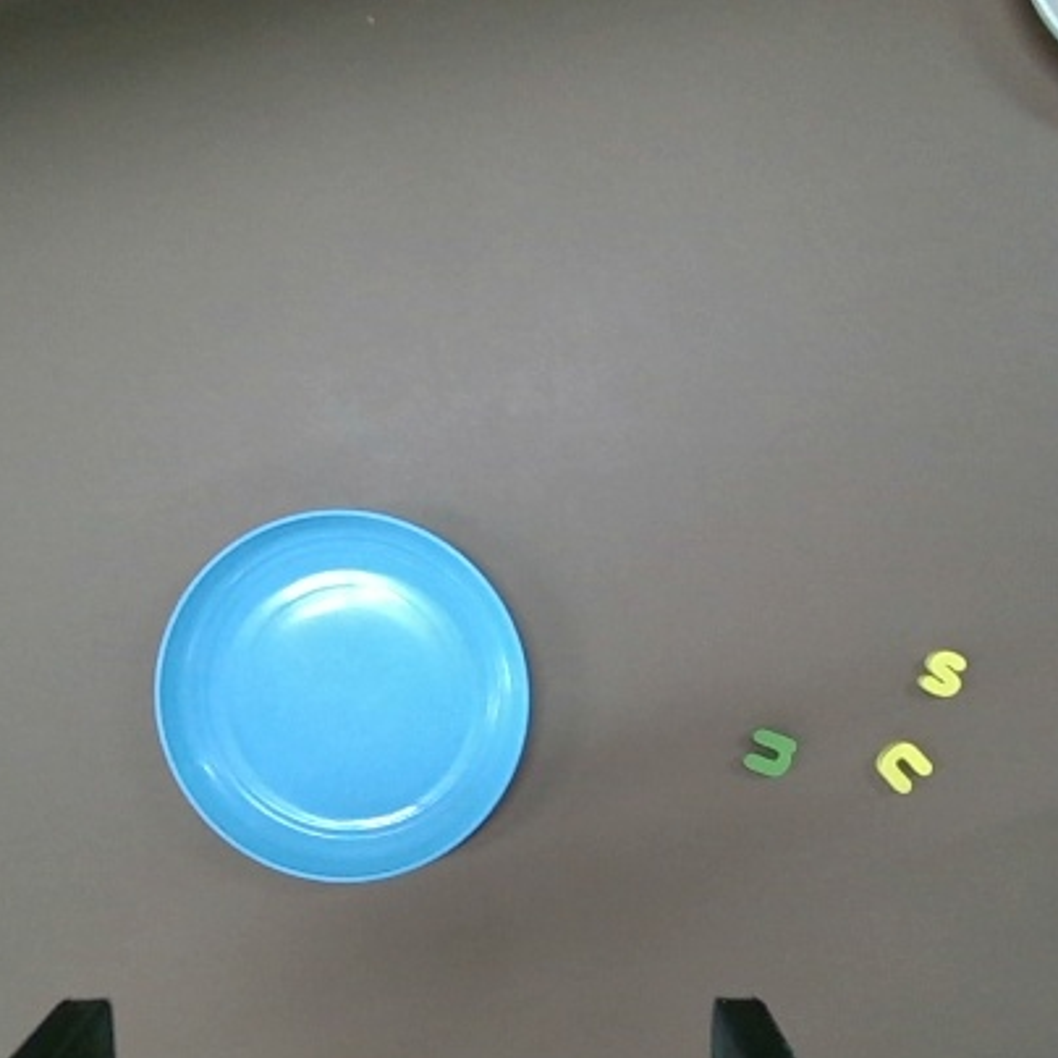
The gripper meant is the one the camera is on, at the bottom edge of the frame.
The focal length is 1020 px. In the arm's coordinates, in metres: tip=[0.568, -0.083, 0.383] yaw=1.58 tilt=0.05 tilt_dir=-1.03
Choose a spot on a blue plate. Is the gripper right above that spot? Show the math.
Blue plate: pixel (344, 697)
Spot straight below the gripper: (493, 672)
Gap right in the image ≈ -0.081 m
Gap up in the image ≈ -0.013 m
Image right, in the arm's axes = (cos(yaw), sin(yaw)) = (cos(1.58), sin(1.58)) = (-0.009, 1.000)
Image up, in the arm's axes = (-sin(yaw), cos(yaw)) = (-1.000, -0.009)
Move = gap right · image right + gap up · image up = -0.081 · (-0.009, 1.000) + (-0.013) · (-1.000, -0.009) = (0.014, -0.081) m
Target = tip + move = (0.568, -0.083) + (0.014, -0.081) = (0.582, -0.164) m
Length of the move = √(0.014² + (-0.081)²) = 0.082 m
Lined up (within 0.02 m)? 0.082 ≥ 0.02, so no
